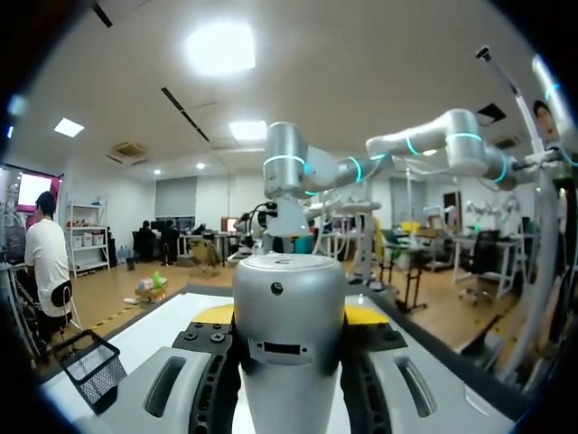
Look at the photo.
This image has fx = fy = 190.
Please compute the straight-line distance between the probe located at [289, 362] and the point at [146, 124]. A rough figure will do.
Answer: It comes to 3.5 m.
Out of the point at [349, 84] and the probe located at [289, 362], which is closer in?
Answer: That would be the probe located at [289, 362].
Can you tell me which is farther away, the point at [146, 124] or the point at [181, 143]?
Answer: It's the point at [181, 143].
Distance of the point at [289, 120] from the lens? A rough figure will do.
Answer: It's about 2.8 m away.
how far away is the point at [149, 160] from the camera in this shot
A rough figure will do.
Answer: Close to 3.5 m.
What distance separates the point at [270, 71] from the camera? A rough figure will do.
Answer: Estimated at 1.6 m.
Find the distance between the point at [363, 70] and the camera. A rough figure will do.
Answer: Looks like 1.5 m.
